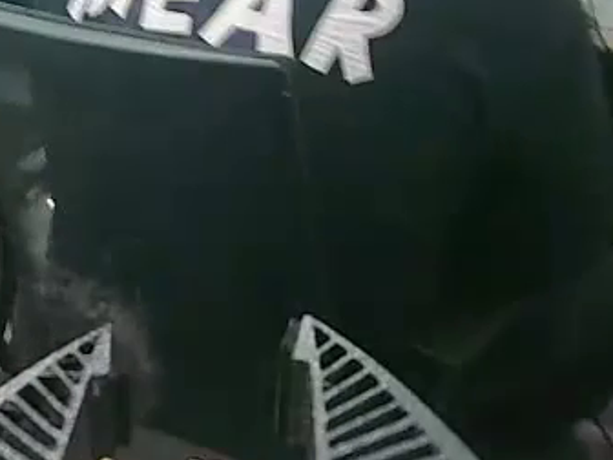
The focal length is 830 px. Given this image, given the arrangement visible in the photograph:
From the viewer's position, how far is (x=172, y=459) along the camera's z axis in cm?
43.6

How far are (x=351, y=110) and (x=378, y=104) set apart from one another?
1.6cm

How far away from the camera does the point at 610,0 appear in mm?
1119

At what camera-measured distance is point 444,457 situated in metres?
0.101

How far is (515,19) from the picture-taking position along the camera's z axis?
1.659 ft

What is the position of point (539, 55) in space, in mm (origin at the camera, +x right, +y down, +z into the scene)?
(136, -104, 515)

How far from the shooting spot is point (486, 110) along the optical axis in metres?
0.515

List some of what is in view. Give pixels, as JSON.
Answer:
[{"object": "black chair", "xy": [145, 194]}]

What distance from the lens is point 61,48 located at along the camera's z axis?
53.2 cm

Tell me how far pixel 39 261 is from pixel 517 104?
0.415m

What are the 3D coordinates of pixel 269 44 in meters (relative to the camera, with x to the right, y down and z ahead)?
(-0.022, -0.112, 0.499)

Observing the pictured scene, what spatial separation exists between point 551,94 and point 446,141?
2.70 inches

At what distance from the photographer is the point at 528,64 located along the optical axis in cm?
51.2

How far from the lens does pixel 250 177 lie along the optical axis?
21.26 inches
